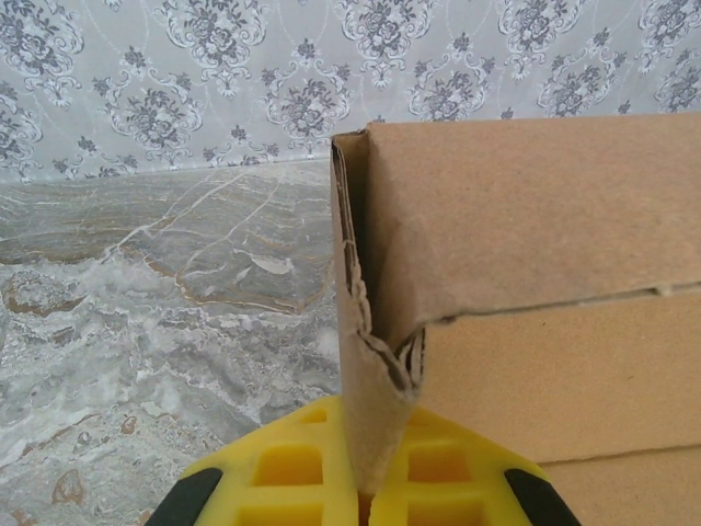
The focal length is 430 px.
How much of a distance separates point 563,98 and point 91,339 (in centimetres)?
40.4

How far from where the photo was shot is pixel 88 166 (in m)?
0.344

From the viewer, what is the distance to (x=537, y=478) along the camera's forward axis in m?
0.060

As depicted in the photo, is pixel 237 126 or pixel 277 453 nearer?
pixel 277 453

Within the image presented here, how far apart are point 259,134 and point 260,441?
316 mm

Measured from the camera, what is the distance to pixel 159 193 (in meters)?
0.320

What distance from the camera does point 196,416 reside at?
0.721 ft

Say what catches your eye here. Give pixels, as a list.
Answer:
- raised panel [527,208]

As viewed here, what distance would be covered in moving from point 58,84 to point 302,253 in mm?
205

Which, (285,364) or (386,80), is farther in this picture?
(386,80)

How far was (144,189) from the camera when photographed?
12.71 inches

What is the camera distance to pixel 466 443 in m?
0.070

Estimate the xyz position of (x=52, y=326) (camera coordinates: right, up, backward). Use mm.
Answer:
(-178, -36, -248)

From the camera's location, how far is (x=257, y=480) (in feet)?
0.205

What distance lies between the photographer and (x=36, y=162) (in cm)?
33.4

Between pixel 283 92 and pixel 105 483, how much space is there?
272 millimetres

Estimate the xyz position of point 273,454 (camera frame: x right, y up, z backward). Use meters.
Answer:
(-0.013, -0.031, -0.069)

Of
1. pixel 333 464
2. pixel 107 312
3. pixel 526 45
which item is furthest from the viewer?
pixel 526 45
